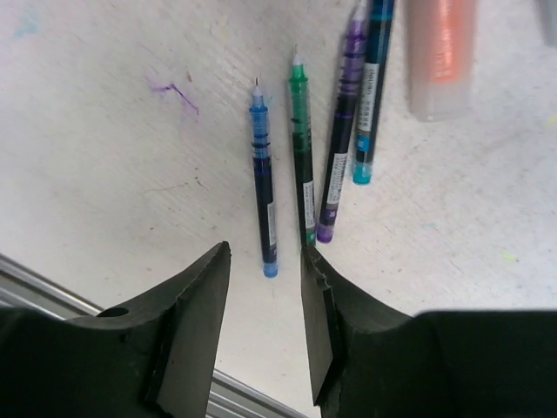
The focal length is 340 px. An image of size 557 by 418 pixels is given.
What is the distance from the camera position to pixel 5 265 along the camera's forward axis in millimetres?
255

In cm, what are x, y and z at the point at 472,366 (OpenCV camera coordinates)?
(1.8, 1.4, 3.2)

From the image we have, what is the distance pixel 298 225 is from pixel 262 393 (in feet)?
0.69

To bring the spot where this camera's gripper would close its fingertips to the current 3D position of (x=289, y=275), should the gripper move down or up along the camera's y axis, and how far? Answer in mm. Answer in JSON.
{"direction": "down", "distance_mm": 25}

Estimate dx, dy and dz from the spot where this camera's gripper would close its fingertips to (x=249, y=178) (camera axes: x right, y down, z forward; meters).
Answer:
(-0.010, -0.037, 0.041)

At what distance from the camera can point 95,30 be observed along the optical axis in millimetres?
153

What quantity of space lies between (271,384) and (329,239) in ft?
0.61

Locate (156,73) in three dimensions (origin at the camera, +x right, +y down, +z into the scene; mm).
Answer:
(-59, -67, 162)

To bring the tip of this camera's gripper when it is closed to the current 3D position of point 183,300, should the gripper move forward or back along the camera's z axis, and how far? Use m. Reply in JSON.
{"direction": "back", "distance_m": 0.065}

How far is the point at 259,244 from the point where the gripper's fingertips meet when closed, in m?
0.07

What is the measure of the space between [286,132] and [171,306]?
0.12 meters

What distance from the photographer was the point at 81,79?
0.547 ft

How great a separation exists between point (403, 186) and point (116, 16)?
16.1 cm

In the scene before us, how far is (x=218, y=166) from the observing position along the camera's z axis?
18.8 cm

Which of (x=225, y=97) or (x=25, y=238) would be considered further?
(x=25, y=238)

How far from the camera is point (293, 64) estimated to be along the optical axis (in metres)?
0.15

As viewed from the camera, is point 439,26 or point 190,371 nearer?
point 190,371

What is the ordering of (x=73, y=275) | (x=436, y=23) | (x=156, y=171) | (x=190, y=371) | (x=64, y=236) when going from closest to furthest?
1. (x=190, y=371)
2. (x=436, y=23)
3. (x=156, y=171)
4. (x=64, y=236)
5. (x=73, y=275)

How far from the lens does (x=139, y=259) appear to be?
23.6 centimetres

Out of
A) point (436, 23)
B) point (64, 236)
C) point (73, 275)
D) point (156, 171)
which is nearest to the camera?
point (436, 23)

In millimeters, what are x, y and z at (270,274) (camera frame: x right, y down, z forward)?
(-6, 39, 221)

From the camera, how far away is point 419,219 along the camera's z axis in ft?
0.64

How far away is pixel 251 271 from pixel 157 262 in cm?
6.6

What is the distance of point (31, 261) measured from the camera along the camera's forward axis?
24.8 centimetres

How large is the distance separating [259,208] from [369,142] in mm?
69

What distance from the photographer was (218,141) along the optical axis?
0.588 ft
